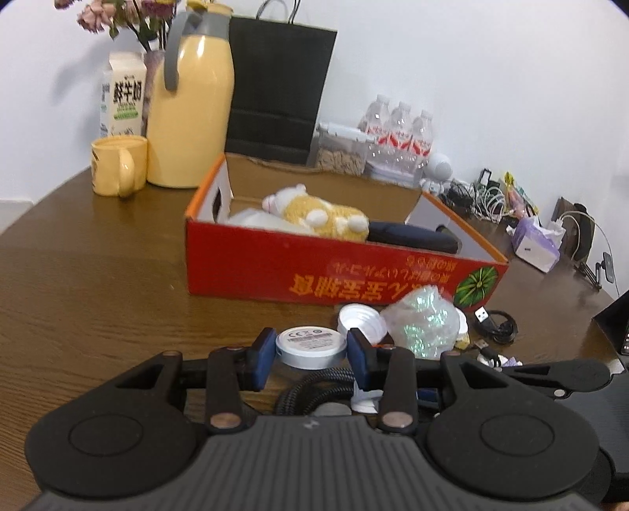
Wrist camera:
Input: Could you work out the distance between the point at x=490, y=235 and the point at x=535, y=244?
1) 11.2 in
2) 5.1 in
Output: 2
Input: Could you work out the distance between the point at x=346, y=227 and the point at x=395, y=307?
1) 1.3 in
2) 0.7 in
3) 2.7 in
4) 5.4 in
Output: 4
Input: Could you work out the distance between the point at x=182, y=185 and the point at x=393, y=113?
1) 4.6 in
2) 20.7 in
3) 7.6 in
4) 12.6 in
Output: 2
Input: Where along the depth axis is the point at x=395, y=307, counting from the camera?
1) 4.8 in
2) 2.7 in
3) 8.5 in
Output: 3
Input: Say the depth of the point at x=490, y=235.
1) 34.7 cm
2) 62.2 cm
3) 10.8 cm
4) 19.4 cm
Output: 2
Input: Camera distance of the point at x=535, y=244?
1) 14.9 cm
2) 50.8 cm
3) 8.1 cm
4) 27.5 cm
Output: 2
